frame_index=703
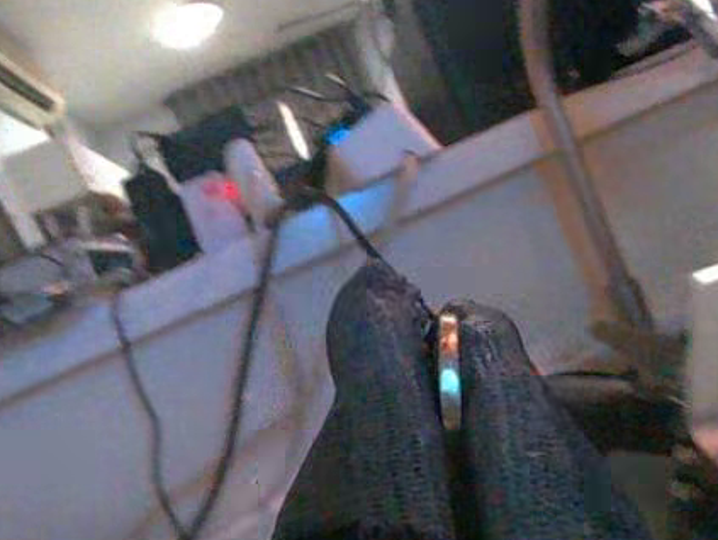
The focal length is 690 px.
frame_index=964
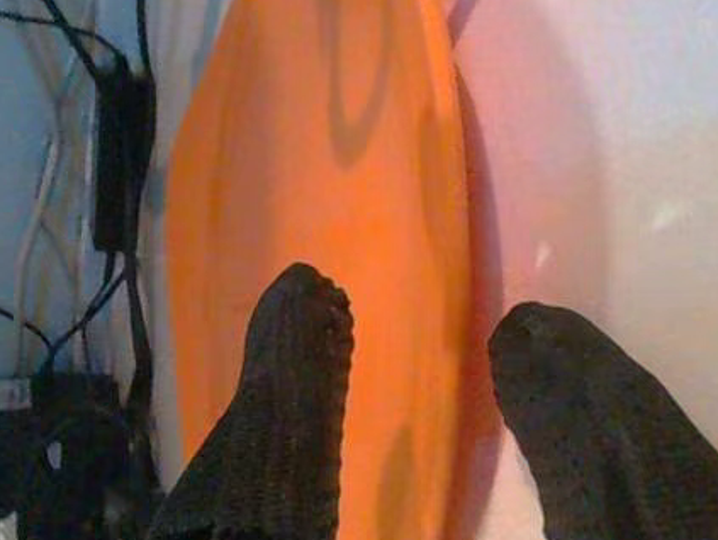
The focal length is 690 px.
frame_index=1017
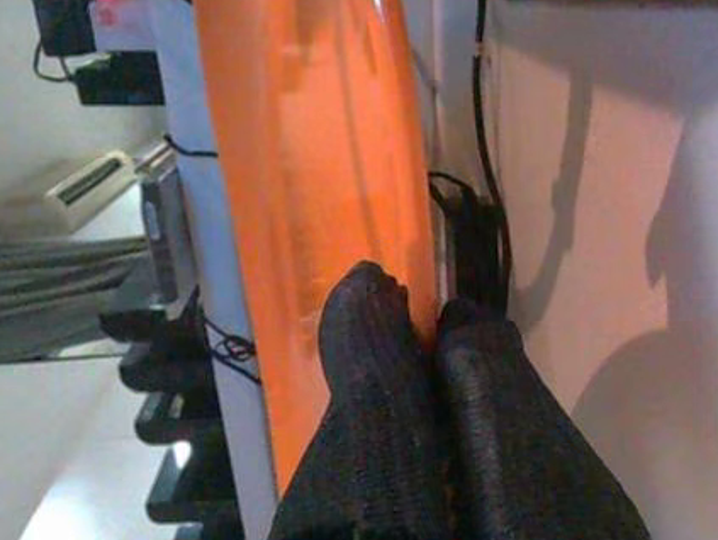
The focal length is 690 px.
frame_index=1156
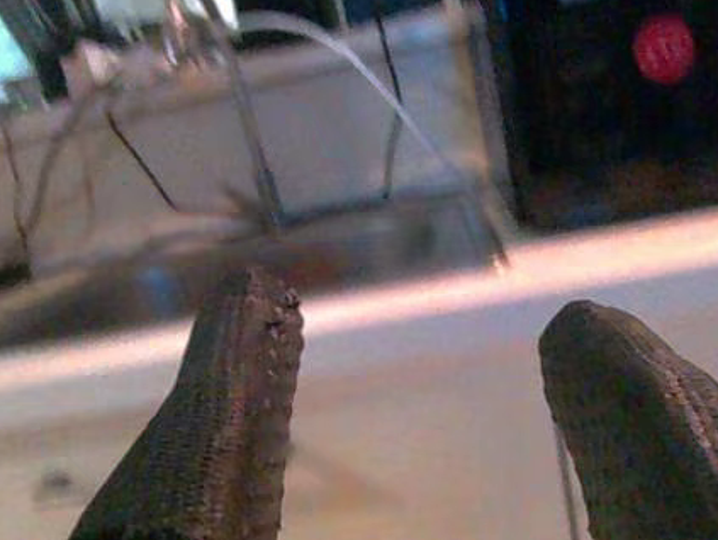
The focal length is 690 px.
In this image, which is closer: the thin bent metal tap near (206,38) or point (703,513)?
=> Should be point (703,513).
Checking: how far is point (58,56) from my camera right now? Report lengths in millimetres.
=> It's about 1021mm away.
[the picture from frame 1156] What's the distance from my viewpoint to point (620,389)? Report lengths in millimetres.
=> The depth is 78mm.
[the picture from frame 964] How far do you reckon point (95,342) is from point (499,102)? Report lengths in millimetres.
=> I get 537mm.
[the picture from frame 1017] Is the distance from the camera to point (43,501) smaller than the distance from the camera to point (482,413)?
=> nope
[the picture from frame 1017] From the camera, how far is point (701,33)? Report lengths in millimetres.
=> Maybe 193mm.
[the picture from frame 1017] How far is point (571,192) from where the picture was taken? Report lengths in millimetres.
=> Depth: 328mm.
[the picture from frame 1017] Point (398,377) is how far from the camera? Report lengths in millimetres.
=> Its depth is about 74mm.
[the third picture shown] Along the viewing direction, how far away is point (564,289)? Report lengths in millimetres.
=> The camera is 346mm from point (564,289).
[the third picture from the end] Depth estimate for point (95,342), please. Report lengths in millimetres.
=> Point (95,342) sits about 585mm away.
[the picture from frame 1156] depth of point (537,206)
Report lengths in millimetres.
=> It's about 550mm away.
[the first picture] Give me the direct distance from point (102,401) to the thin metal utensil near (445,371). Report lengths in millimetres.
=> The distance is about 477mm.
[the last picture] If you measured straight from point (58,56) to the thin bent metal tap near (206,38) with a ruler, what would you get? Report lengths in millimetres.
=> ~405mm
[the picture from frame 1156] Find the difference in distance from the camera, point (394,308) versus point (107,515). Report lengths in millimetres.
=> 383mm more distance.
